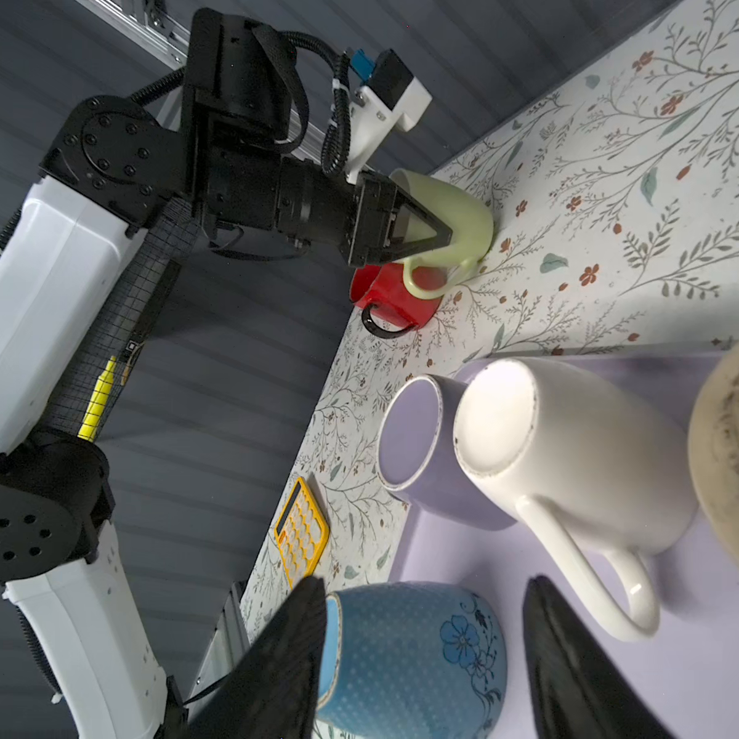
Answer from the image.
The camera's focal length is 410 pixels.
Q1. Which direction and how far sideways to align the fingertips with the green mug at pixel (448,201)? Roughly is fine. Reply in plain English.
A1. Compared with the fingertips, the green mug at pixel (448,201) sits off to the side by 3 centimetres to the right.

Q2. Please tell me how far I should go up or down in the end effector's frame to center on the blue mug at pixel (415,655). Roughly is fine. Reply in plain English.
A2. The gripper-frame vertical offset from the gripper line to the blue mug at pixel (415,655) comes out to 14 centimetres down.

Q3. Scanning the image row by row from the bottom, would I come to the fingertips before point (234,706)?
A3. Nope.

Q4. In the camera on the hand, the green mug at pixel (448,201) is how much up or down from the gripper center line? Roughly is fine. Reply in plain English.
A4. In the gripper frame, the vertical correction needed to align with the green mug at pixel (448,201) is 4 centimetres up.

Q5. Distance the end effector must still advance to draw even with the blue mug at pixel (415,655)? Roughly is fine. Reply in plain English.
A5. Only counting the approach direction, the blue mug at pixel (415,655) is forward of the fingertip plane by 7 centimetres.

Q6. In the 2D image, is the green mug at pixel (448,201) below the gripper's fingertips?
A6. Nope.

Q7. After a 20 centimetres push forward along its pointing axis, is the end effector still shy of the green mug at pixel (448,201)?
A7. Yep

